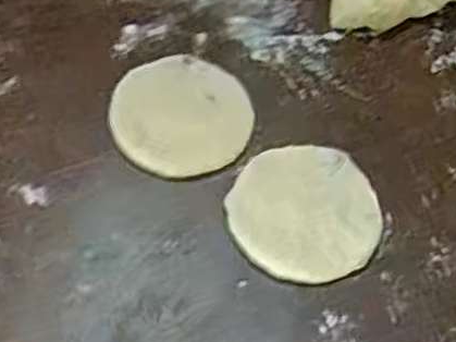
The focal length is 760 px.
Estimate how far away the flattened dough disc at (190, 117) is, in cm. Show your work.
Edges: (107, 115), (254, 115)
Physical size ≈ 10.4 cm
Size in pixels = 254 - 107 = 147 px
Distance = focal length × physical size / size in pixels = 760 × 10.4 / 147 = 53.8 cm
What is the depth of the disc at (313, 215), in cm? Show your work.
Edges: (224, 213), (382, 213)
Physical size ≈ 10.4 cm
Size in pixels = 382 - 224 = 158 px
Distance = focal length × physical size / size in pixels = 760 × 10.4 / 158 = 50.0 cm
